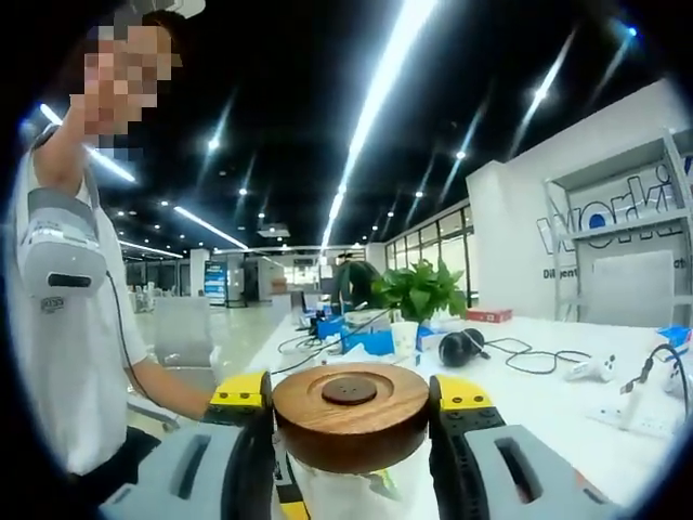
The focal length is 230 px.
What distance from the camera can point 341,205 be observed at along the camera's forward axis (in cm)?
456.1

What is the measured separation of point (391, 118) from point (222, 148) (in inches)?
85.11

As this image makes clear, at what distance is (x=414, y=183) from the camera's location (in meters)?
3.72

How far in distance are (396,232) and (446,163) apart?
2481mm

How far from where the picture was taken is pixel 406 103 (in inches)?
76.34

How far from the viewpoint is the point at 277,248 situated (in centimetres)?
504.2

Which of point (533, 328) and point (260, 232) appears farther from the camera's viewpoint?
point (260, 232)

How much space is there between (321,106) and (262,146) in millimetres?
1044

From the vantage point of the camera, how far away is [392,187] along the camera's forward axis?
3.85 m

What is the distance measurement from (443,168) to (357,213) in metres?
2.23

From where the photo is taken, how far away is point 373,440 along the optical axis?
66 millimetres

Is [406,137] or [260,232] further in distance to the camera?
[260,232]

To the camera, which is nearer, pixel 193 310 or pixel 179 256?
pixel 193 310

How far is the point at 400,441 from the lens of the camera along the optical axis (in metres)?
0.07

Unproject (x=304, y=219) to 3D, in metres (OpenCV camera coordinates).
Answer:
(-1.160, -1.050, 4.915)

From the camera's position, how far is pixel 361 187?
3836mm

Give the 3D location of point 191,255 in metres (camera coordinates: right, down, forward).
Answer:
(-4.106, -0.297, 4.616)
